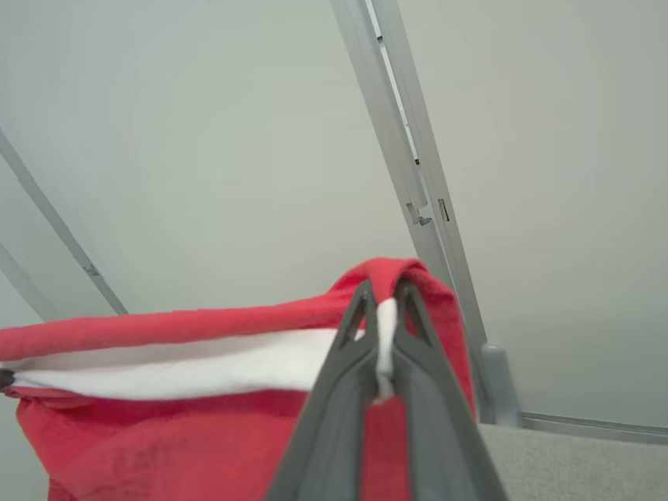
Looking through the camera, the point at column 66, row 172 is about 999 millimeters away.
The distance separating the point at column 221, row 273 and the point at column 66, row 172 is roughly 484 millimeters.
Measured from the camera, the closer of the point at column 41, row 172 and the point at column 606, row 381 is the point at column 606, row 381.
Between the point at column 606, row 381 and the point at column 548, row 332, the distance is 117 millimeters.
From the lens, the point at column 548, row 332 is about 546 millimeters away.
The point at column 502, row 449 lies at a distance from the point at column 41, row 172 of about 1235 millimeters.
